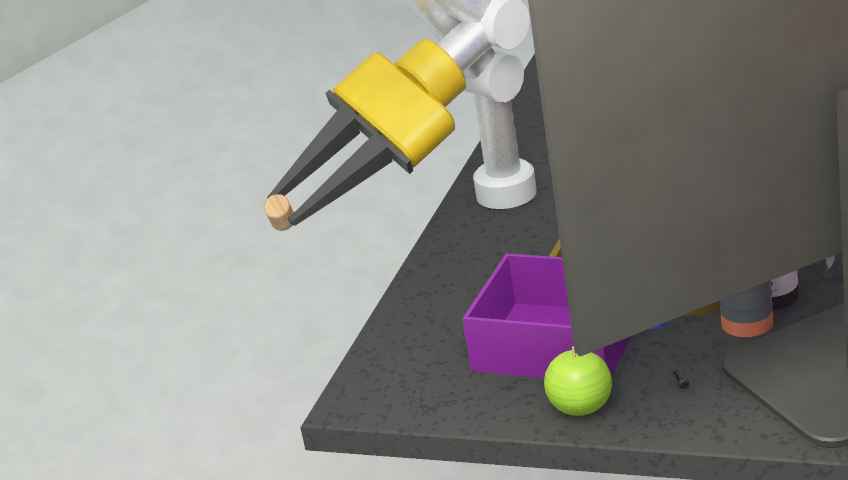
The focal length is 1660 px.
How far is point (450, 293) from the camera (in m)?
1.703
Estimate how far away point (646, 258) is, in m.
1.320
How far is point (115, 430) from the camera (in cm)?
325.4
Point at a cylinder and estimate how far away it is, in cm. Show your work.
Location: (278, 212)
Edges: (271, 196), (287, 228)
Apparent size = sqrt((287 - 271)**2 + (228 - 196)**2) = 36 px
True size ~ 3.6 cm
Depth = focal length * true size / apparent size = 1660 * 3.6 / 36 = 166.0 cm
